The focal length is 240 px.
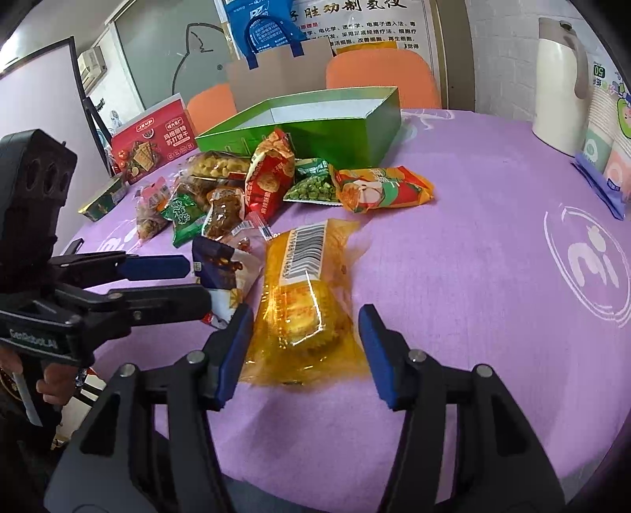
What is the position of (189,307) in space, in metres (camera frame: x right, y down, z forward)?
(-0.056, 0.029, 0.106)

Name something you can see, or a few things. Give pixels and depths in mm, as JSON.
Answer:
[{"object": "yellow cake pack", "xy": [304, 308], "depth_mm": 110}]

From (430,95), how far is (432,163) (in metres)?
0.53

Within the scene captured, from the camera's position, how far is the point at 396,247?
172 mm

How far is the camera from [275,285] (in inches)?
4.81

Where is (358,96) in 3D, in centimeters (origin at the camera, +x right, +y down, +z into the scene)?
(9.5, -26.4, 35.8)

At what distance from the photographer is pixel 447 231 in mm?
170

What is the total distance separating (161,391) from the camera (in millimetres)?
59

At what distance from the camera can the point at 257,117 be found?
0.44 meters

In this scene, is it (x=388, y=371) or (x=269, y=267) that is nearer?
(x=388, y=371)

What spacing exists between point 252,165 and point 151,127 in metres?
0.49

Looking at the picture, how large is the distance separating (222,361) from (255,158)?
0.591 ft

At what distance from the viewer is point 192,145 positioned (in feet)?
1.80

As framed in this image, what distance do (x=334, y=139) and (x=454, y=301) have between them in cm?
18.9

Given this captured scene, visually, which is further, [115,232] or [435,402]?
[115,232]

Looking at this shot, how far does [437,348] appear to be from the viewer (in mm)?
113

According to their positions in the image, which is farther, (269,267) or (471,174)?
(471,174)

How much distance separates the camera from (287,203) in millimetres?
246
